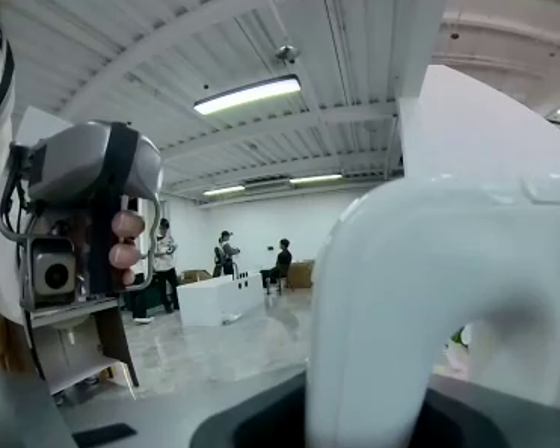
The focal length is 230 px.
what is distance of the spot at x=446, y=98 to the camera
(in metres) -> Somewhere near 2.35 metres.
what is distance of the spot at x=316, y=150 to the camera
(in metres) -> Somewhere near 4.43 metres.
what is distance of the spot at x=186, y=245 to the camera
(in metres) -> Somewhere near 6.28 metres.
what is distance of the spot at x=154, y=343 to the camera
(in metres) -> Somewhere near 2.79 metres.
